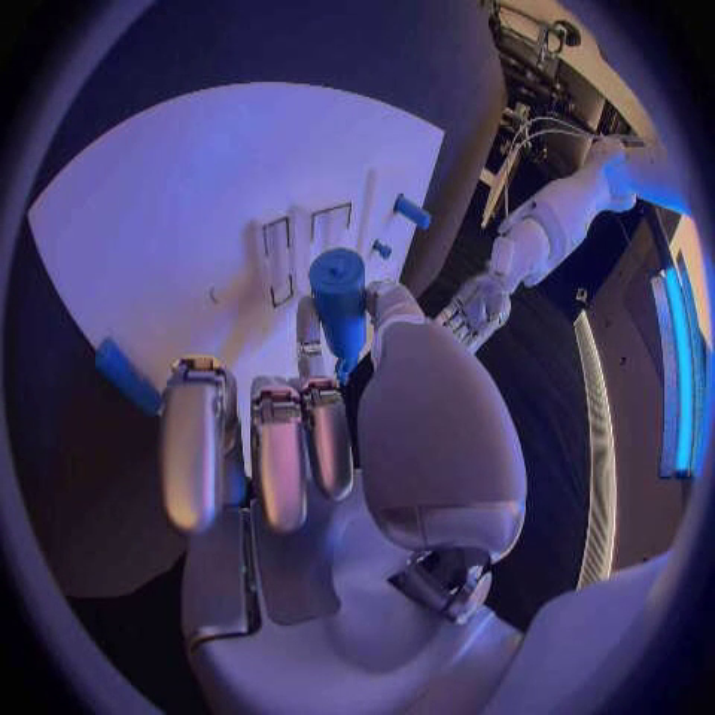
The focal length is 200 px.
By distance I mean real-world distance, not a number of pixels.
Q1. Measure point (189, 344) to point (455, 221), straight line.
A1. 25.5in

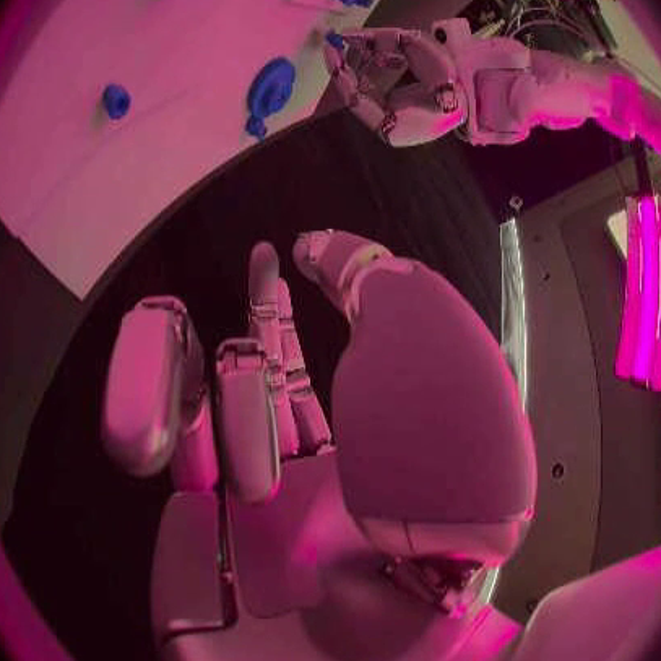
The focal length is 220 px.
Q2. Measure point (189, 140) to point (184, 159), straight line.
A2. 0.7in

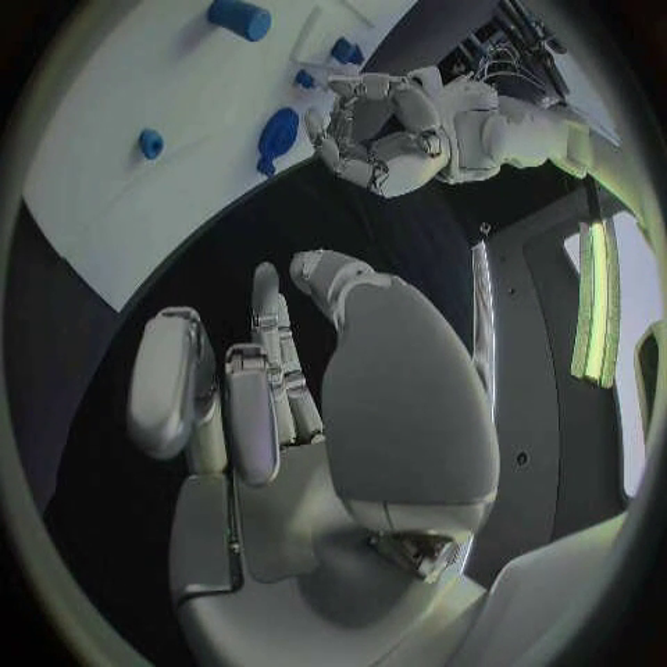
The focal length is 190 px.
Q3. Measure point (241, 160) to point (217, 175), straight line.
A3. 1.3in

